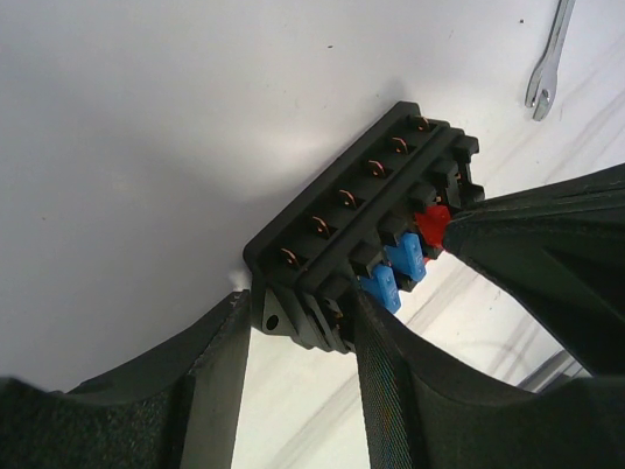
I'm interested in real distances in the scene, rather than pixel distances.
**How far are pixel [349, 443] and pixel [557, 177] from each other? Roughly is fine. Say it as you would aloud.**
Two hundred fifty-one millimetres.

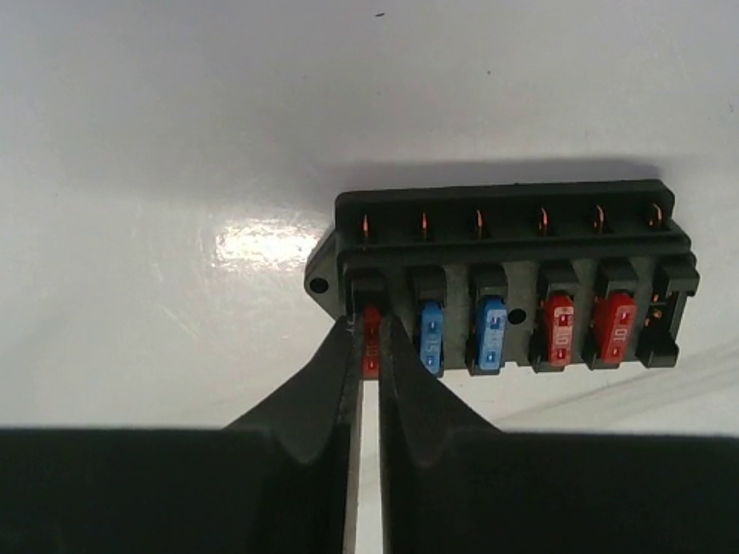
**How far are pixel [66, 136] and pixel [535, 115] from each other? Roughly is fine. Say it as you would aloud.**
One hundred twenty-nine millimetres.

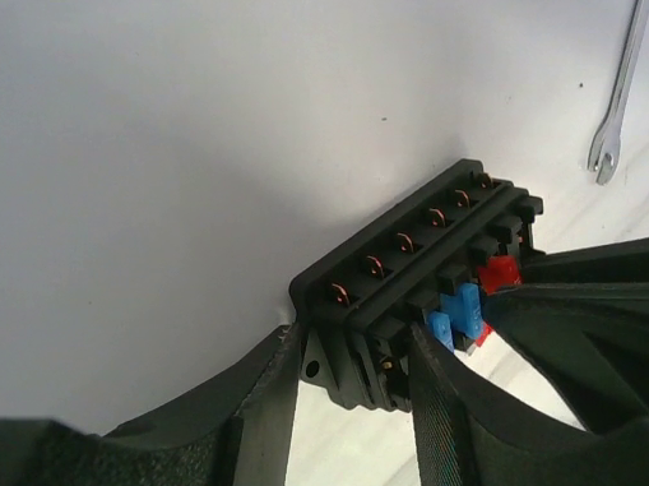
**How far are pixel [481, 262] and pixel [458, 77] from each other? Roughly is fine. Say it as you would aloud.**
Seventy-two millimetres.

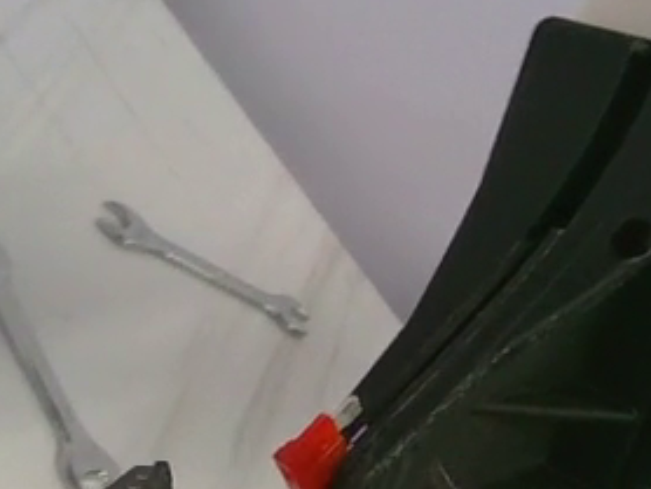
**How far are pixel [286, 153] and pixel [3, 377] from each other? Roughly is fine. Say it as you would aloud.**
Five hundred five millimetres.

